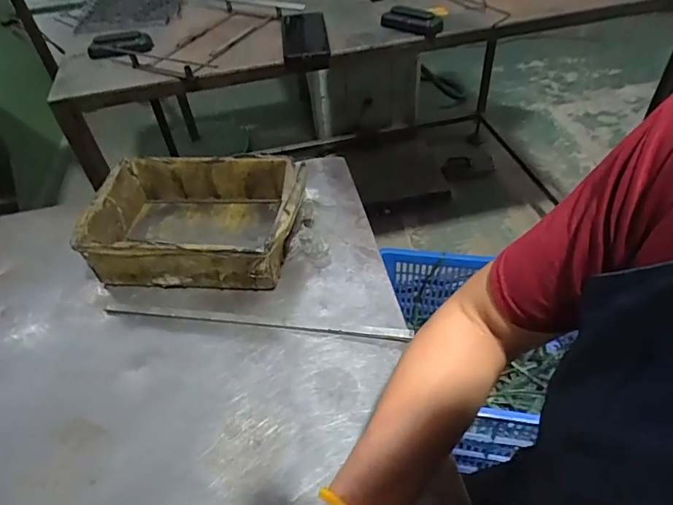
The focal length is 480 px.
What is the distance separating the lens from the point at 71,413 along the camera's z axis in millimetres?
484

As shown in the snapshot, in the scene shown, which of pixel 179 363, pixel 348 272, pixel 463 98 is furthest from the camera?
pixel 463 98

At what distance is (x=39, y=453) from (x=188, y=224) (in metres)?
0.315

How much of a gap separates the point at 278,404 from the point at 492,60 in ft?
5.475

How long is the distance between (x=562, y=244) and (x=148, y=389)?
409mm

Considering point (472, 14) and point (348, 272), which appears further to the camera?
point (472, 14)

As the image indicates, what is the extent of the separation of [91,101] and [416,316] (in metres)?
0.931

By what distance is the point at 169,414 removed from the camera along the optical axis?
47.5cm

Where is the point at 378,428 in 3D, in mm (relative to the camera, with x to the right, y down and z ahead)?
(31, 131, 361)

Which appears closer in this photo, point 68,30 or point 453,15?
point 453,15

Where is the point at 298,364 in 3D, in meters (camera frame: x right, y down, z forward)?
(-0.041, 0.119, 0.512)

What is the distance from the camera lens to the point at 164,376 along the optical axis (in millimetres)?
501

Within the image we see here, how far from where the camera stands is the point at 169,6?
960 mm

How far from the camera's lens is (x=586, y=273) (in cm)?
29.3

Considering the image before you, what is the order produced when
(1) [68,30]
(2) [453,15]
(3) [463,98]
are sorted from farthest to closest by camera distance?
(3) [463,98], (1) [68,30], (2) [453,15]

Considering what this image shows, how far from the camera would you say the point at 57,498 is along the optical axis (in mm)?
433

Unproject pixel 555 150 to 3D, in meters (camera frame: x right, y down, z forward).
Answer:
(0.793, -0.369, 1.747)

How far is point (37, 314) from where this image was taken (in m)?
0.569

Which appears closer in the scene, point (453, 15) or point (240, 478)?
point (240, 478)

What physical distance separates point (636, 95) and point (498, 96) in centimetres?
53.2

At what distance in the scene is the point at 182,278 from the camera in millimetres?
575

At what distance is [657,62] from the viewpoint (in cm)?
182.5

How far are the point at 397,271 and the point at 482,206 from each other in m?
0.566
